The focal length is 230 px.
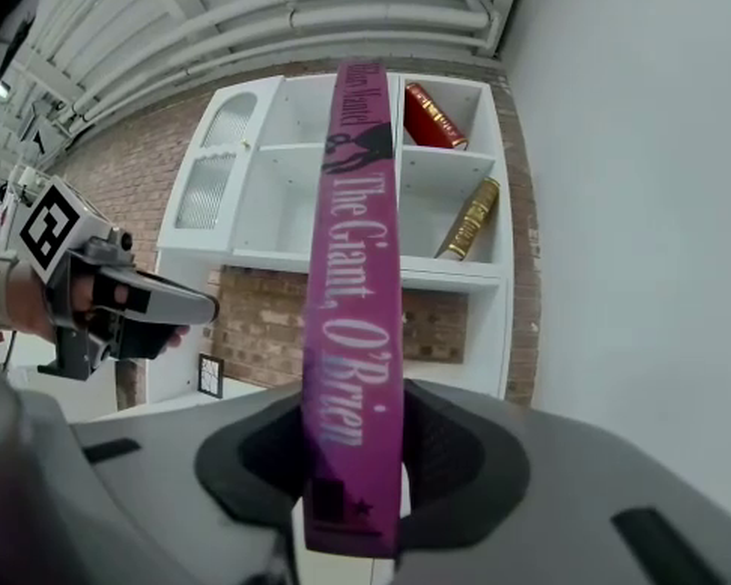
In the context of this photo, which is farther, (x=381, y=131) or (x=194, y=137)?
(x=194, y=137)

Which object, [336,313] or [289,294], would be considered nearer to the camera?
[336,313]

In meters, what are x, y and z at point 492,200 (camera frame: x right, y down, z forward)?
(0.307, -0.217, 0.478)

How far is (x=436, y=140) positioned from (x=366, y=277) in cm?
64.0

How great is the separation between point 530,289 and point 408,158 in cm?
67.4

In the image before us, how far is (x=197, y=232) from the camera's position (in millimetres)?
540

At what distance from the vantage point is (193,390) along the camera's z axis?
28.90 inches

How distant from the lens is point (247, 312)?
2.783 feet

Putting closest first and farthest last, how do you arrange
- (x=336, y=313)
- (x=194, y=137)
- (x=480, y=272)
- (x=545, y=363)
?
(x=336, y=313) < (x=480, y=272) < (x=194, y=137) < (x=545, y=363)

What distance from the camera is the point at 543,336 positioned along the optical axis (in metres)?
0.733

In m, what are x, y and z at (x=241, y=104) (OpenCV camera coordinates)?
(-0.433, -0.640, 0.577)

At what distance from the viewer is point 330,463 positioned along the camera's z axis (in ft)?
0.263

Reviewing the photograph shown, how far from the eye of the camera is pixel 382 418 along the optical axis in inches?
3.28

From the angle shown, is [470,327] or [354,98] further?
[470,327]

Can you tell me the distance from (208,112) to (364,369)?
3.340 feet

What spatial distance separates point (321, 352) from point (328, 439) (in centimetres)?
3.5

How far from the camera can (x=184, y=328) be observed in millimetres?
178

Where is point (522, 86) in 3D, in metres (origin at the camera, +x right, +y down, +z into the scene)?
(0.791, -1.009, 0.731)

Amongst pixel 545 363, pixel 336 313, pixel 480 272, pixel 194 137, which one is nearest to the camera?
pixel 336 313

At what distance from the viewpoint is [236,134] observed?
563mm

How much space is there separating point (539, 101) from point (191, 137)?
1812mm

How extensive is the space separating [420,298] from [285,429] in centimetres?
75.3

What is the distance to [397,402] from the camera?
85 millimetres
